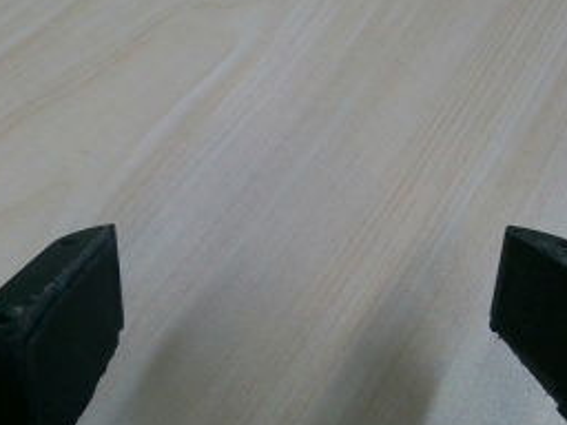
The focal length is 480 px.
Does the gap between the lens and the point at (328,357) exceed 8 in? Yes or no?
No
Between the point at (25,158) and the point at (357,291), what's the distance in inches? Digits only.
4.1
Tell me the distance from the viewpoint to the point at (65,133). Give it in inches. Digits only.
5.7
